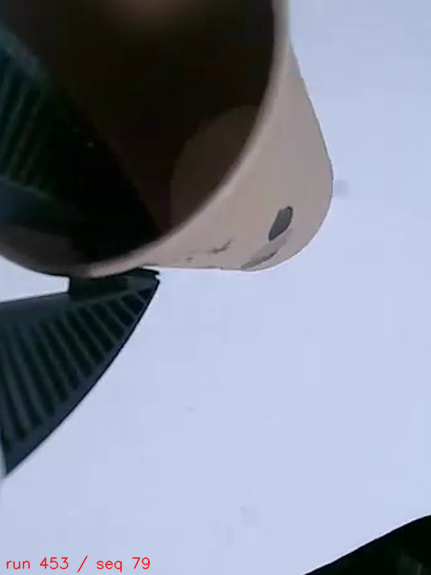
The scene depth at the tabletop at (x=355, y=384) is 376 mm.
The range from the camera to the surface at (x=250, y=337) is 324 mm.
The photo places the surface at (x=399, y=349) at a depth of 381 mm.
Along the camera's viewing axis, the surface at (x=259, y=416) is 349 mm out.
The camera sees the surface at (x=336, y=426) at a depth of 383 mm.
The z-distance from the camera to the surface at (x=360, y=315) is 354 mm.
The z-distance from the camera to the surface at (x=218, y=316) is 310 mm.
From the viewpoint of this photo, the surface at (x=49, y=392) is 98 mm away.
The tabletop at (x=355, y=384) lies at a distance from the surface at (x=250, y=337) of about 96 mm.
